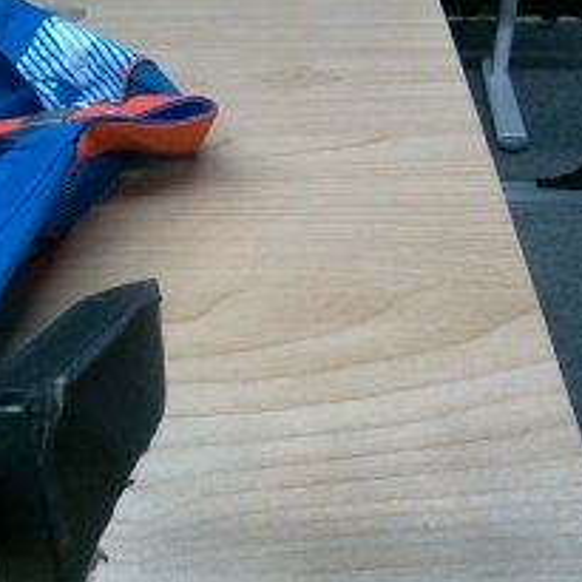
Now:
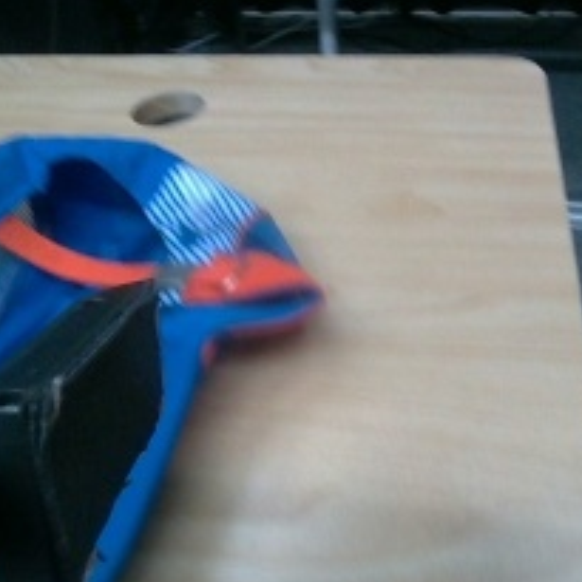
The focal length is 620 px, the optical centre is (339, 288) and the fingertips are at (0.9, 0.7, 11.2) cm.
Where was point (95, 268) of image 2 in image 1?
out of view
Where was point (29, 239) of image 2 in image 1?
out of view
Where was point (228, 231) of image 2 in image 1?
[111, 82]
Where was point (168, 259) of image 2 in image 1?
[41, 112]
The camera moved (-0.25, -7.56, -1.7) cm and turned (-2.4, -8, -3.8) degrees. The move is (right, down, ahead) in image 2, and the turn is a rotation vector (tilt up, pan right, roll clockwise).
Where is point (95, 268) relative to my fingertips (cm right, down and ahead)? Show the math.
Same point in image 1: out of view, so can't triangulate
Depth by eye: about 27.6 cm
Right of the camera = (x - centre x) * depth / focal length = (95 - 339) * 27.6 / 620 = -10.9 cm
Down from the camera = (y - centre y) * depth / focal length = (268 - 288) * 27.6 / 620 = -0.9 cm
From the fingertips = (right, down, depth) - fingertips = (-10.9, -0.9, 27.6) - (0.9, 0.7, 11.2) = (-11.8, -1.6, 16.4) cm
If I closed now, would that point be between the fingertips? no
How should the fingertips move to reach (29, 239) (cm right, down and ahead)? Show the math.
Same point in image 1: out of view, so can't triangulate
Depth by eye: about 27.4 cm
Right of the camera = (x - centre x) * depth / focal length = (29 - 339) * 27.4 / 620 = -13.7 cm
Down from the camera = (y - centre y) * depth / focal length = (239 - 288) * 27.4 / 620 = -2.2 cm
From the fingertips = (right, down, depth) - fingertips = (-13.7, -2.2, 27.4) - (0.9, 0.7, 11.2) = (-14.6, -2.9, 16.2) cm
If I closed now, would that point be between the fingertips? no
